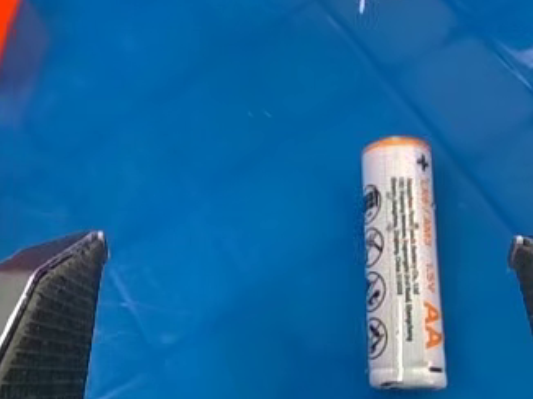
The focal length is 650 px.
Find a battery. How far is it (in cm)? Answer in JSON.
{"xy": [403, 262], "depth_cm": 12.2}
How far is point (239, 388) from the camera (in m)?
0.128
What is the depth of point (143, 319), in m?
0.135
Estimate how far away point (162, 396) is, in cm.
12.9
